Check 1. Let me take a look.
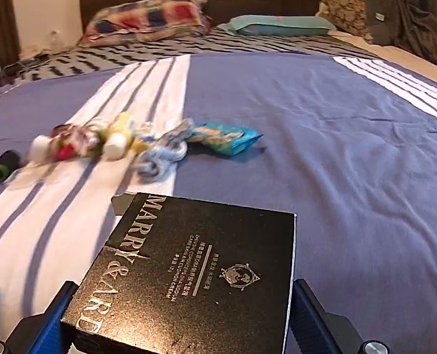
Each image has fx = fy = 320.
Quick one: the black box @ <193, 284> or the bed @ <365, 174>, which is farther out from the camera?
bed

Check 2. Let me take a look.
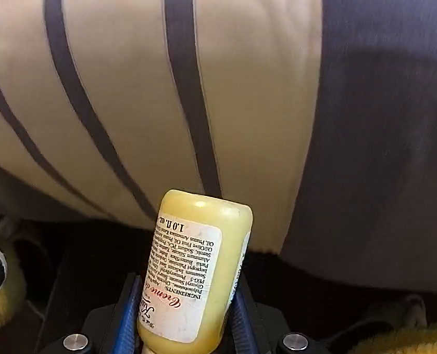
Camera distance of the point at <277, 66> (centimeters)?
10

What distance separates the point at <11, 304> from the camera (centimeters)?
33

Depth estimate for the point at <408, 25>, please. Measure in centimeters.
8

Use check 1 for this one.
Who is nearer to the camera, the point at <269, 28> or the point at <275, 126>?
point at <275, 126>

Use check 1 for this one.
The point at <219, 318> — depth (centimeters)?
9

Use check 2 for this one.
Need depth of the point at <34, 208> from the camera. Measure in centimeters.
28

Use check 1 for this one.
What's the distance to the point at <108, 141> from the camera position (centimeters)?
35

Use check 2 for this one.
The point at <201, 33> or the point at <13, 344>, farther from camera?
point at <13, 344>

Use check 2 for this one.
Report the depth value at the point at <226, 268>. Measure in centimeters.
10

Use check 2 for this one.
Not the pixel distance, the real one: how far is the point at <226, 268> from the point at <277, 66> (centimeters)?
7

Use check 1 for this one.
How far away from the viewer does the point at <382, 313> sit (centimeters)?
18

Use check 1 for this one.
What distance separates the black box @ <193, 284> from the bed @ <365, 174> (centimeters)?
25

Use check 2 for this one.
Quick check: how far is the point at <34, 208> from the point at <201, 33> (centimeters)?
27

